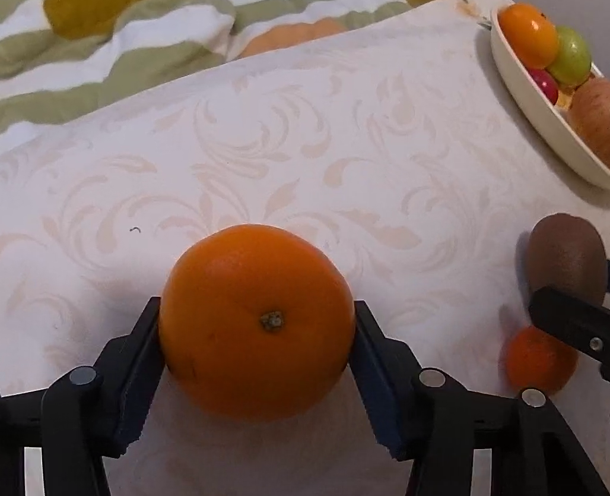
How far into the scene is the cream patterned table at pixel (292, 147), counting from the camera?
About 0.160 m.

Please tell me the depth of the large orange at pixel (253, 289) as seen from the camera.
About 0.087 m.

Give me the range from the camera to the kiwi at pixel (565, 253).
About 0.140 m.

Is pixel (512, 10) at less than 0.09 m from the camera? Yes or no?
No.

